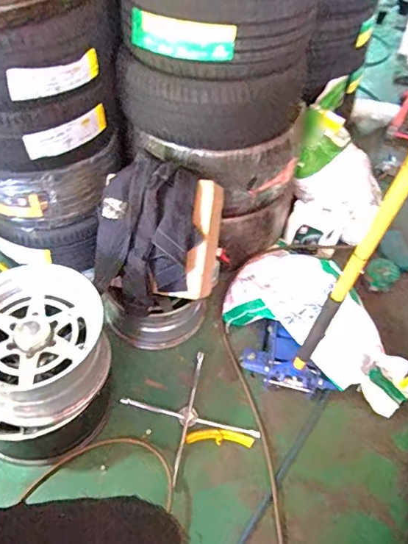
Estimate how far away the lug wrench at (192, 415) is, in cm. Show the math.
Edges: (197, 352), (254, 441)
True size across the view: about 37.9 cm
Size in pixels = sqrt((254 - 197)^2 + (441 - 352)^2) = 106 px
Focal length: about 440 px
Depth = focal length * true size / size in pixels = 440 * 37.9 / 106 = 157.3 cm
